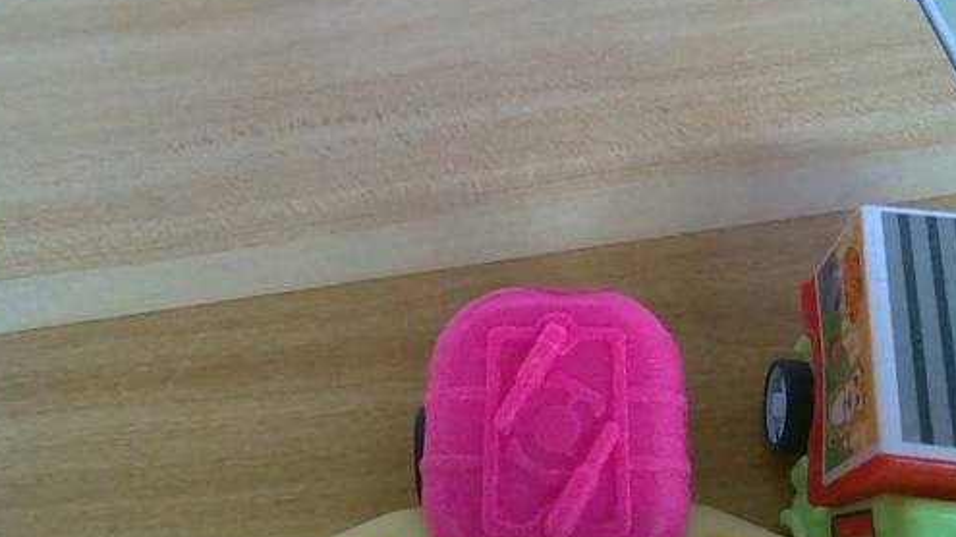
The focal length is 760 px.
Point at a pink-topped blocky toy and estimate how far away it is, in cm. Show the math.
Pixel: (555, 466)
Edge pixels: (425, 446), (686, 446)
Size in the image = 686 - 425 = 261 px
Real size ≈ 2.4 cm
Distance from the camera = focal length × real size / size in the image = 760 × 2.4 / 261 = 7.0 cm
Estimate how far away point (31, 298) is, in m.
0.124
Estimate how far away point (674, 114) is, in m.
0.137
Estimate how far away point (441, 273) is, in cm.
12.3
